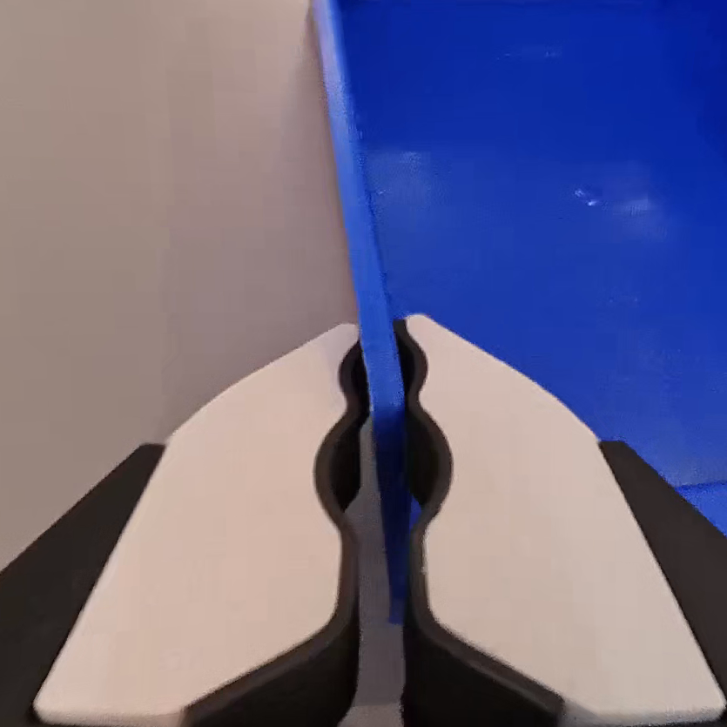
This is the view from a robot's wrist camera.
Input: How far does the spot at column 693, row 614 sit from the empty blue box seen at column 686, row 181 in millimetres? Reply in plain English.
Output: 244 millimeters or so.
Input: Checking: how far is the spot at column 412, row 610 from my camera right now in millimetres? Reply in plain English.
Output: Approximately 72 millimeters.
Input: From this vantage point, how far off is the empty blue box seen at column 686, row 181 in millimetres? Reply in plain English.
Output: Approximately 273 millimeters.
Input: distance from camera to the spot at column 693, row 614 in millimetres? Reply in plain English.
Output: The camera is 70 millimeters from the spot at column 693, row 614.
Input: Give me the direct distance from the spot at column 238, row 671 to the spot at column 317, row 140. Measure in millimetres. Reply in plain English.
Output: Close to 239 millimeters.
Input: Pick the farther one: the spot at column 360, row 353 or the spot at column 238, row 671. Reply in plain English.
Output: The spot at column 360, row 353 is further.
Input: distance from camera to the spot at column 153, row 41 in millimetres? Reply in plain English.
Output: The depth is 302 millimeters.
Input: the depth at the spot at column 317, row 140 in millimetres? Reply in plain English.
Output: Its depth is about 276 millimeters.
